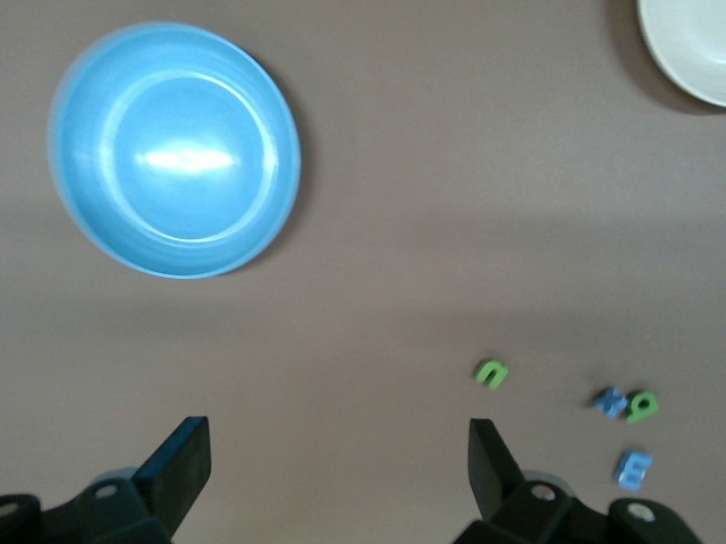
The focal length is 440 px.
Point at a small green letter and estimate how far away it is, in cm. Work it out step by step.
Pixel: (492, 371)
Edges: (478, 365), (503, 379)
Size in pixels = √((503 - 478)² + (379 - 365)²) = 29 px
True size ≈ 2.8 cm
Depth = focal length × true size / size in pixels = 440 × 2.8 / 29 = 42.5 cm
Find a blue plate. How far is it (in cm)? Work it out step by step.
Pixel: (175, 146)
Edges: (174, 24), (174, 277)
Size in pixels = 277 - 24 = 253 px
True size ≈ 20.0 cm
Depth = focal length × true size / size in pixels = 440 × 20.0 / 253 = 34.8 cm
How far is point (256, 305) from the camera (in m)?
0.402
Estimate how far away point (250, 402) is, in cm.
42.0
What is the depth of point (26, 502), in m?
0.099
